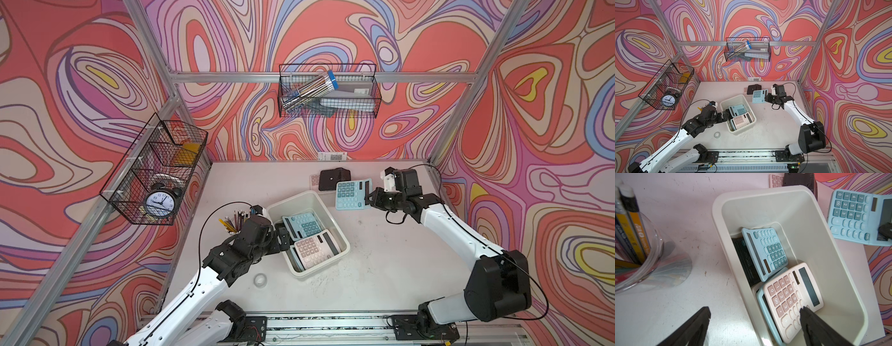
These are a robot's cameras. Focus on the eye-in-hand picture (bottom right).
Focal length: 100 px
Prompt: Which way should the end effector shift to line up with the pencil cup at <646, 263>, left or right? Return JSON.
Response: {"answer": "left"}

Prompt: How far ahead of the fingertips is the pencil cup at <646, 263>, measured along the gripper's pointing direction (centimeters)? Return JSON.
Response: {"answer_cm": 1.4}

